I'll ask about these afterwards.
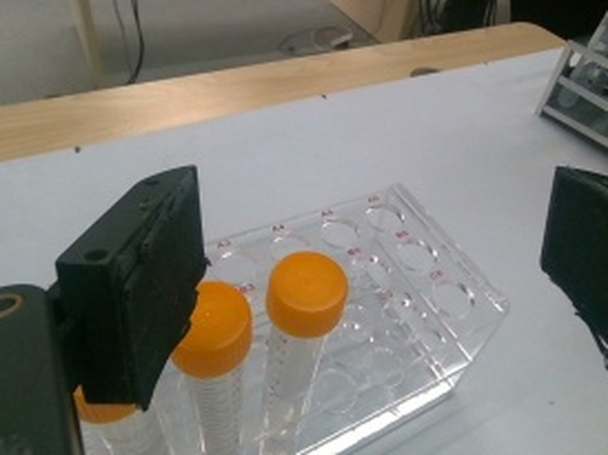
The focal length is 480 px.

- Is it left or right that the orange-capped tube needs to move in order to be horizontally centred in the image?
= right
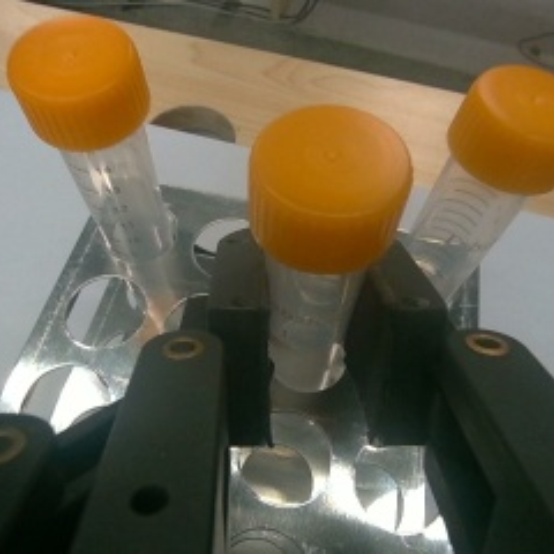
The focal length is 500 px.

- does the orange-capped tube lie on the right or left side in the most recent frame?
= right
